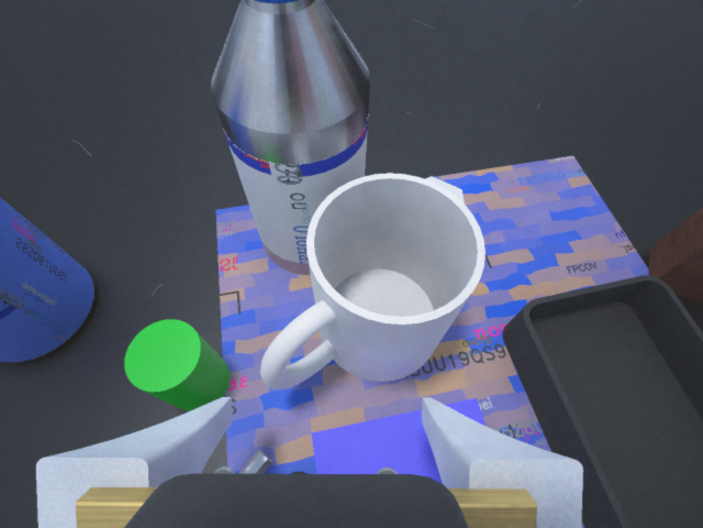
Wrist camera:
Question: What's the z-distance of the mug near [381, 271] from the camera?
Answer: 24.7 cm

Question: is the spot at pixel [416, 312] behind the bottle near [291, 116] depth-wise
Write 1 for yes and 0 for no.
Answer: 1

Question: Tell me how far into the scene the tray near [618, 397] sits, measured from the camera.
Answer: 21.2 cm

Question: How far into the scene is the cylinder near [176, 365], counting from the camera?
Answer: 16.9 cm

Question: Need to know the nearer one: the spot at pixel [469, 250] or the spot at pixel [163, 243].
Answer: The spot at pixel [469, 250]

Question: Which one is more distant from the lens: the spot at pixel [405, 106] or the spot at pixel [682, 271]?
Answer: The spot at pixel [405, 106]

